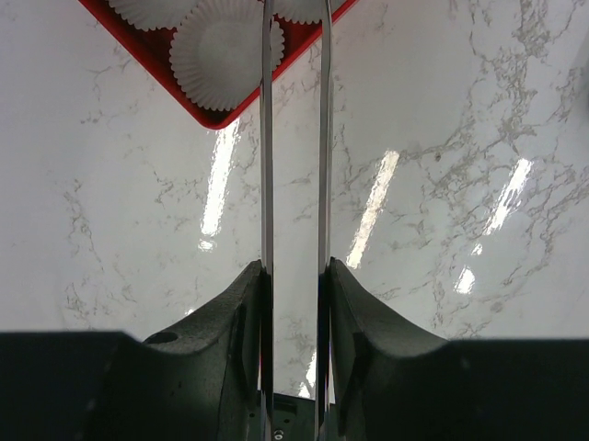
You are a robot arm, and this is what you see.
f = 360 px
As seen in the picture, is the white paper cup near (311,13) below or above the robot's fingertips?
In the picture, the white paper cup near (311,13) is above the robot's fingertips.
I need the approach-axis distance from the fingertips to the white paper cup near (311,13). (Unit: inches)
Still 7.1in.
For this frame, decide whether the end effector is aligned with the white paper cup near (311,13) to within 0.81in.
Nope.
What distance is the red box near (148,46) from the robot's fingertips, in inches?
8.0in in a straight line.
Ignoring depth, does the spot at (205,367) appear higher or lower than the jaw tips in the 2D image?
In the 2D image, the spot at (205,367) appears lower than the jaw tips.
